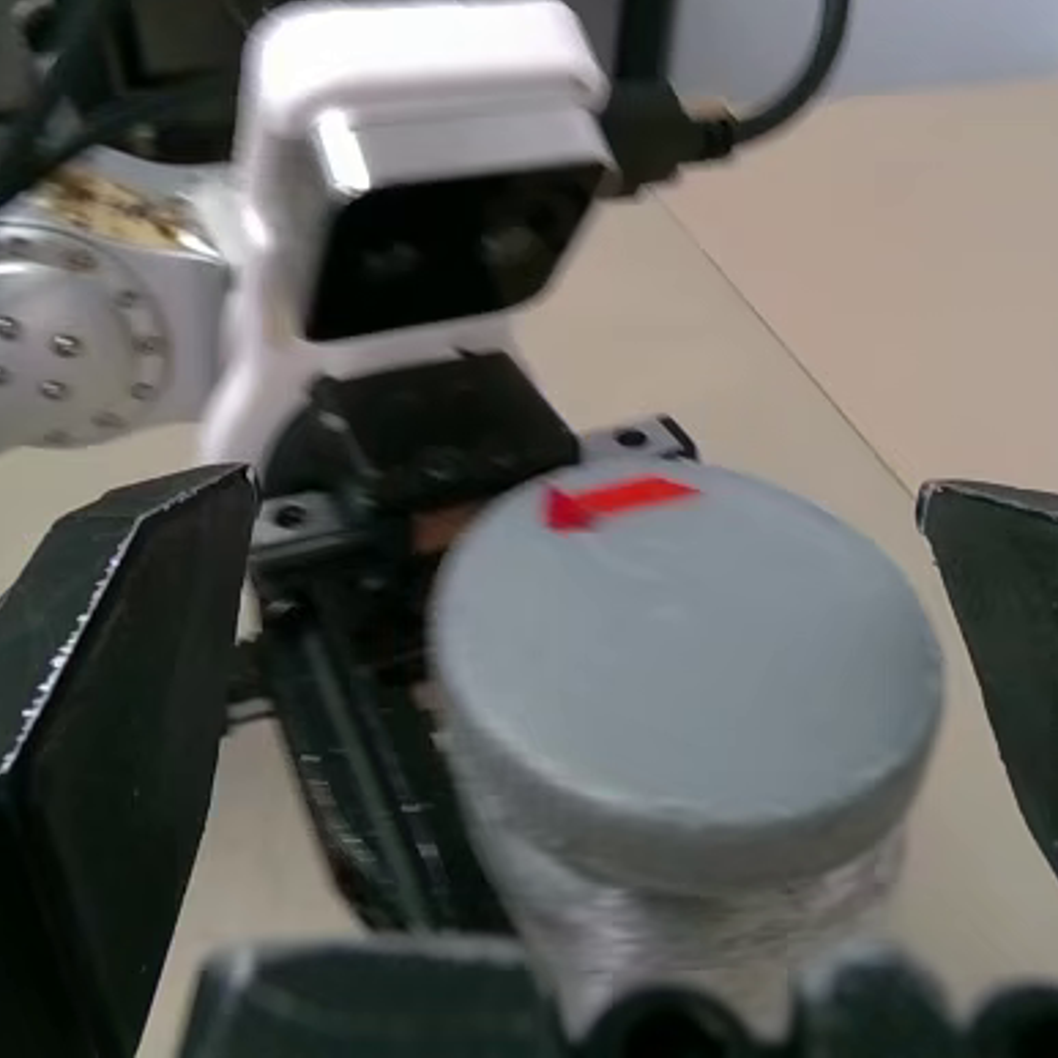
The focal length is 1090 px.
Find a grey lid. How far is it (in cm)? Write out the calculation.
Position in the image: (693, 687)
Endpoints: (434, 658), (939, 697)
Size in pixels = sqrt((939 - 434)^2 + (697 - 658)^2) = 507 px
True size: about 4.5 cm
Depth = focal length * true size / size in pixels = 1090 * 4.5 / 507 = 9.7 cm
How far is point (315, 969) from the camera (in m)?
0.050
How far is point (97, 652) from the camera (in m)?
0.066
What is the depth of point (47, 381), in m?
0.235
